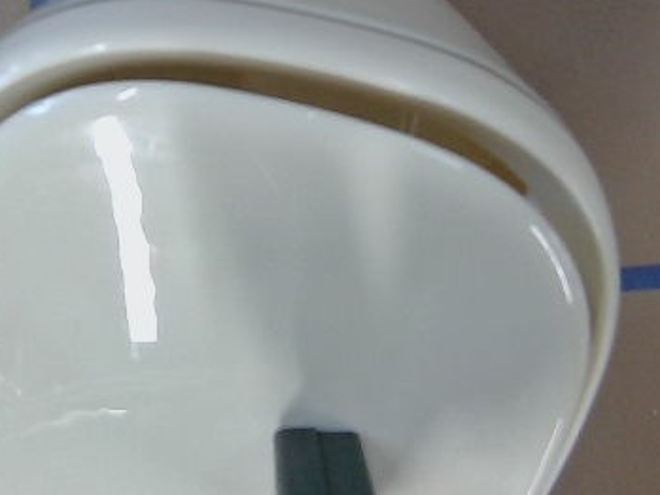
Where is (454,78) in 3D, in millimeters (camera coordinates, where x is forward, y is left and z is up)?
(140, -20, 27)

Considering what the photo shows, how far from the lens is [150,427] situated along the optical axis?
0.162 metres

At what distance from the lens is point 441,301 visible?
0.151m

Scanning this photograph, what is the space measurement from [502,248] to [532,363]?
0.078ft

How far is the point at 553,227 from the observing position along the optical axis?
14.7 cm

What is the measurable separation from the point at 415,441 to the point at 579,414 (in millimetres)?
30

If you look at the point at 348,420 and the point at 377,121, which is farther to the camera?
the point at 348,420

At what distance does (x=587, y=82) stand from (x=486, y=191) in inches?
6.03

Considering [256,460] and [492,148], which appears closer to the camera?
[492,148]

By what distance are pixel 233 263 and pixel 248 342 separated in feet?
0.052

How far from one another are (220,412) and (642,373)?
0.220 meters

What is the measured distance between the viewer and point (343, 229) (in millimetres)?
143

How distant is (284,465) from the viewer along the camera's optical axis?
0.486 ft

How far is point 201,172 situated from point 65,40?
3.0cm

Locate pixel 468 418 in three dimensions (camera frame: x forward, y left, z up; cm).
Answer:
(16.2, -2.4, -3.0)

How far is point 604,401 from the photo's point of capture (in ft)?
1.120

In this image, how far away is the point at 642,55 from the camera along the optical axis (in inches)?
10.80

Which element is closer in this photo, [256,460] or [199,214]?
[199,214]

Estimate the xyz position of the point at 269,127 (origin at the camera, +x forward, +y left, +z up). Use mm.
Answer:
(134, 9, 19)

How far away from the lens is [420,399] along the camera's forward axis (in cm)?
16.0

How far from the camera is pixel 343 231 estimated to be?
143 mm
